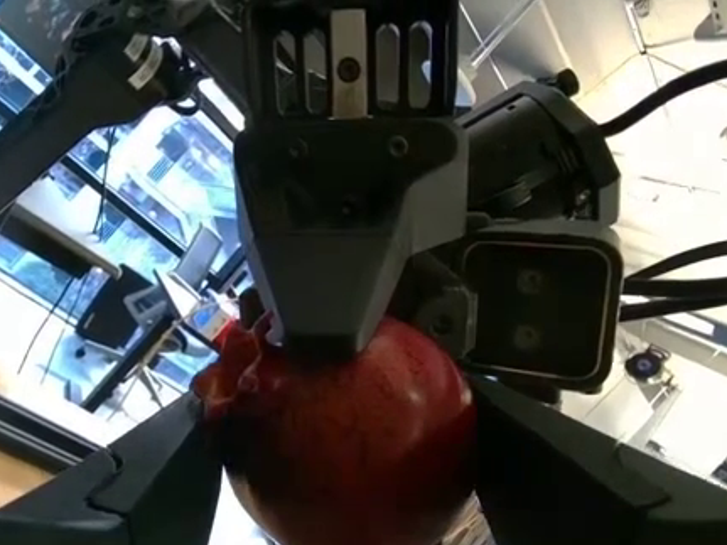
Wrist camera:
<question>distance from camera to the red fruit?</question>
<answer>3.2 inches.</answer>
